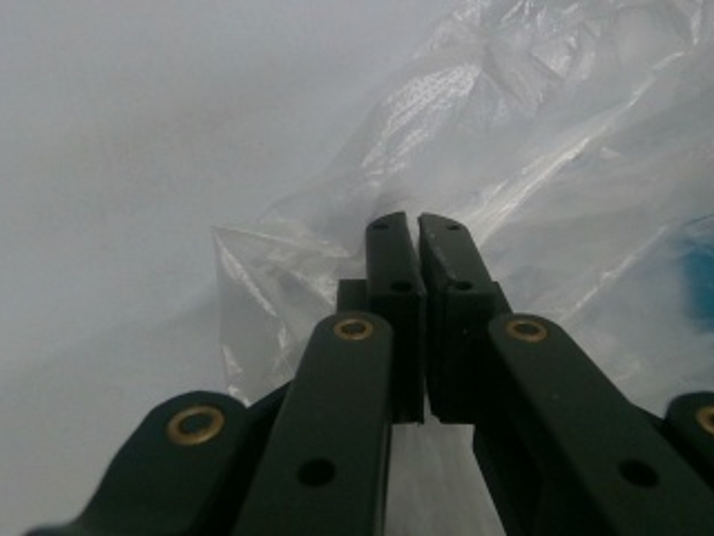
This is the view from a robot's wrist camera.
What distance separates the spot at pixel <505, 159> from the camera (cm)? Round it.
15 centimeters
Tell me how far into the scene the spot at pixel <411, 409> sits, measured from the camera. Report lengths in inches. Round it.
3 inches
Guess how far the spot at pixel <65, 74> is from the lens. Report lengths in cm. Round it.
12 centimeters
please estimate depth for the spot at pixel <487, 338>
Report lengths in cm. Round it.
8 centimeters
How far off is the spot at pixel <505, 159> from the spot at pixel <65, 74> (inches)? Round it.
5 inches
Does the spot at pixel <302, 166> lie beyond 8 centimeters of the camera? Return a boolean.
True
